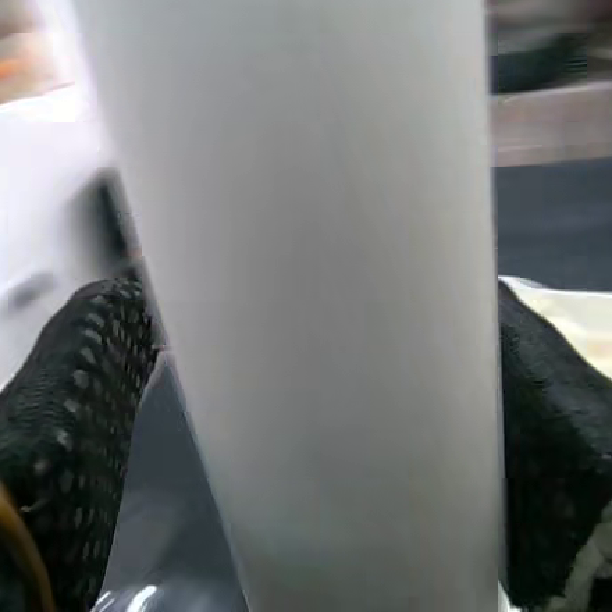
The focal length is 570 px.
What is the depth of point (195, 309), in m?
0.057
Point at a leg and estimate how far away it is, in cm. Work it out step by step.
Pixel: (302, 263)
Edges: (151, 283), (496, 269)
Apparent size = sqrt((496 - 151)**2 + (283 - 269)**2) = 345 px
Physical size ~ 3.5 cm
Depth = focal length * physical size / apparent size = 570 * 3.5 / 345 = 5.8 cm
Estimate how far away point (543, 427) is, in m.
0.060
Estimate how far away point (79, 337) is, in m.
0.072
